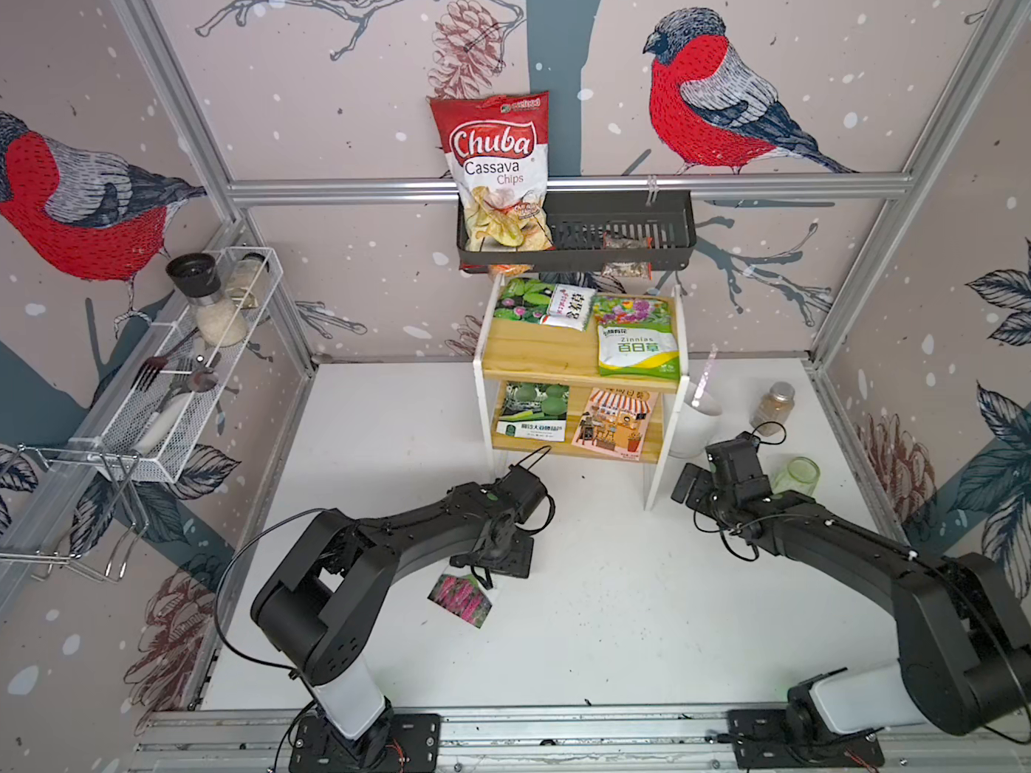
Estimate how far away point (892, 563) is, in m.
0.50
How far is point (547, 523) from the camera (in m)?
0.78
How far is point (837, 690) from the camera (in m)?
0.61
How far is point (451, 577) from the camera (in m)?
0.90
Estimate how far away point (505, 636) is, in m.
0.85
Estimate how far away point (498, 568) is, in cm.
81.6
